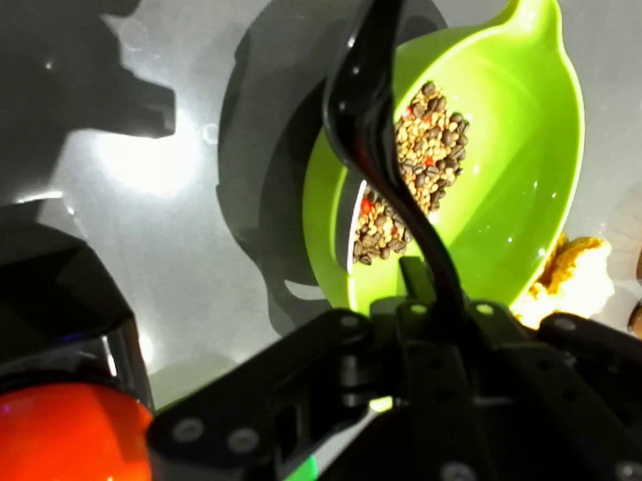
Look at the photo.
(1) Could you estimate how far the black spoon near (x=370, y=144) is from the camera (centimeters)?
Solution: 13.0 centimeters or so.
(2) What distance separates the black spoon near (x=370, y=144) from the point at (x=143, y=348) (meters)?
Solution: About 0.203 meters, straight-line.
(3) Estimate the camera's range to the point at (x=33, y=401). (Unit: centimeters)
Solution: The depth is 15.5 centimeters.
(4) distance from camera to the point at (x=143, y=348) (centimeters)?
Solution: Looks like 27.6 centimeters.
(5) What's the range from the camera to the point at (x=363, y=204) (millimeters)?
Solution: Close to 308 millimeters.
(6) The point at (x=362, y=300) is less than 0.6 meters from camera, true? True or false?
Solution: true
